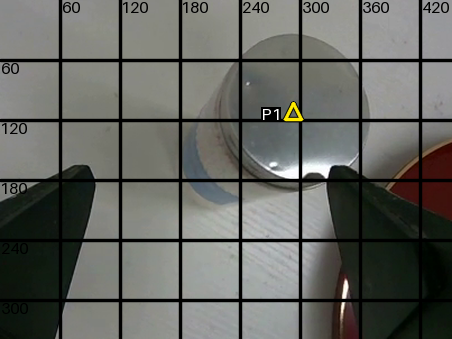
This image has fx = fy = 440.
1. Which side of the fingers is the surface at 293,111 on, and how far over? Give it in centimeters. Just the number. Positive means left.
-3.0
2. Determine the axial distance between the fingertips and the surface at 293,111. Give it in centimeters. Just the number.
2.4
